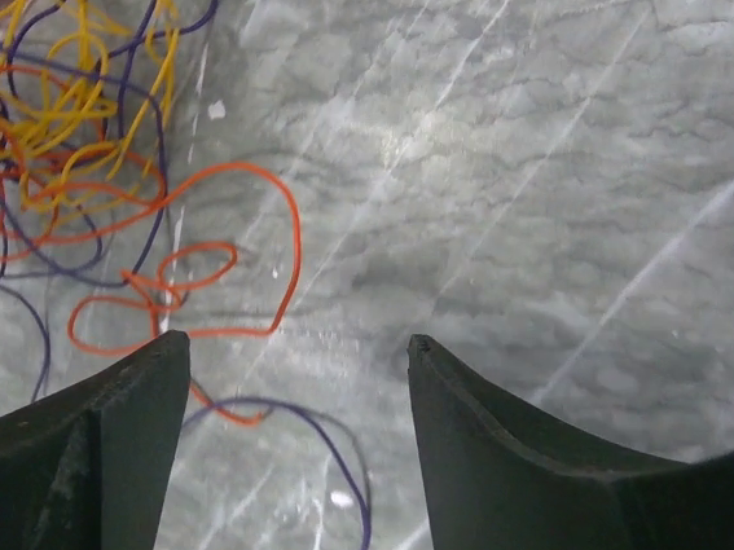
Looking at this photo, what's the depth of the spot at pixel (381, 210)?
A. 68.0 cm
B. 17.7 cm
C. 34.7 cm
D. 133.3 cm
B.
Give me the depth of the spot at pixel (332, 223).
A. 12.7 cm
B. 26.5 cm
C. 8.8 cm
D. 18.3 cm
D.
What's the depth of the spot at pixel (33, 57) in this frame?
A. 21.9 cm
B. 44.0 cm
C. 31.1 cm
A.
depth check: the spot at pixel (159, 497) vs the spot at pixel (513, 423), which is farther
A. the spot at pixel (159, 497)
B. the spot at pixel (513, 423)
A.
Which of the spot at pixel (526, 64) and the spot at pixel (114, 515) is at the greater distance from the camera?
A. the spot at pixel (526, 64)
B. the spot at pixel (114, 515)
A.
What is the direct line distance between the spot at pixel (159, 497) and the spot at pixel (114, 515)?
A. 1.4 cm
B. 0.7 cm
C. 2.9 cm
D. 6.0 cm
C.
